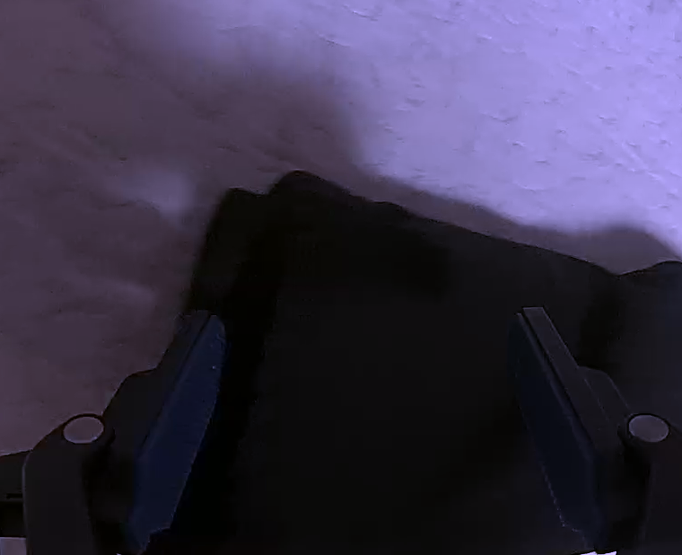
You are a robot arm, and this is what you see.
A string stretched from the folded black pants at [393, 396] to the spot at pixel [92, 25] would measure 13.9 centimetres.
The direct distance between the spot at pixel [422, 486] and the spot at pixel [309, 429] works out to 4.2 centimetres.
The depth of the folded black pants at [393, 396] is 16.2 centimetres.
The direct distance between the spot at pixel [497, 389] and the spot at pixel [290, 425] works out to 6.8 centimetres.
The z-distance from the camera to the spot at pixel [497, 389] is 17.4 centimetres.
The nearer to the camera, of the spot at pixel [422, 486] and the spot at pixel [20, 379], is the spot at pixel [20, 379].
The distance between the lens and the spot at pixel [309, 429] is 15.4 centimetres.
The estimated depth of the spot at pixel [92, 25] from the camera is 13.3 centimetres.
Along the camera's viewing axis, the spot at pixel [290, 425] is 15.2 centimetres out.
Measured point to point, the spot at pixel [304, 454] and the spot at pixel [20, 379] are 8.2 centimetres apart.
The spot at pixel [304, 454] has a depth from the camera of 15.4 centimetres.
